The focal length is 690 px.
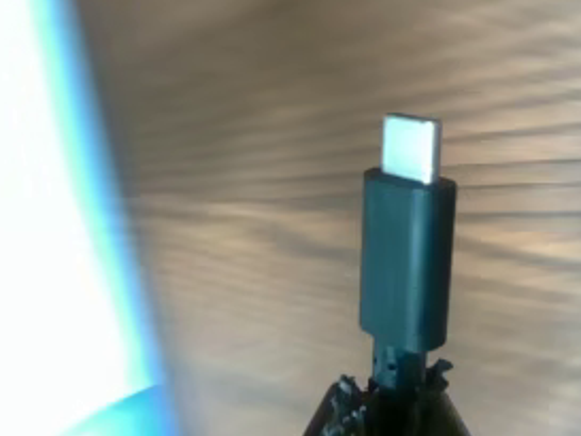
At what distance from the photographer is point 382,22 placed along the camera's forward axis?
8.18 inches

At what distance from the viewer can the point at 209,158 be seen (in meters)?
0.28

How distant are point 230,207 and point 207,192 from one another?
1.4 cm

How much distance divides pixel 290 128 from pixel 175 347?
0.13 meters

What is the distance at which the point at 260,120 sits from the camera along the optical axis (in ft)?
0.84

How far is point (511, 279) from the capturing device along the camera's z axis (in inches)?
7.68

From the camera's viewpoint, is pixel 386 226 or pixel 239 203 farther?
pixel 239 203

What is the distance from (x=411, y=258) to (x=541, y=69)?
0.371 feet

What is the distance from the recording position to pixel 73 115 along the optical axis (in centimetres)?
33.2

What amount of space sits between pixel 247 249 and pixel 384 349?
19.1 centimetres

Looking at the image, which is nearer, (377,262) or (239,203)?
(377,262)

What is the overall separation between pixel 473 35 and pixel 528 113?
2.8 cm

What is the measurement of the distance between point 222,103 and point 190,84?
20mm

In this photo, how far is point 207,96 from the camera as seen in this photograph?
275mm

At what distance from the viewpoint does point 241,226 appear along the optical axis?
27.7 centimetres

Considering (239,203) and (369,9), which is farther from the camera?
(239,203)

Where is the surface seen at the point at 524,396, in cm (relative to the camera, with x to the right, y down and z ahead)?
(7.0, 5.3, 20.1)

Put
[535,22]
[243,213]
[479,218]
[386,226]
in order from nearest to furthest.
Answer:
1. [386,226]
2. [535,22]
3. [479,218]
4. [243,213]

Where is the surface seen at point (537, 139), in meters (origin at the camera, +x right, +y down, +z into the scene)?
(0.067, -0.021, 0.179)

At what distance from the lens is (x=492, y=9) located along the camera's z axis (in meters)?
0.18

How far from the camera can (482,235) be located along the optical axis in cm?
19.9

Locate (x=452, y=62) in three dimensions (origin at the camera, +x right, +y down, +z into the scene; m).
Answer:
(0.047, -0.045, 0.193)

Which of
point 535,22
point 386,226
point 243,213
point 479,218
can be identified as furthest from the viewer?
point 243,213
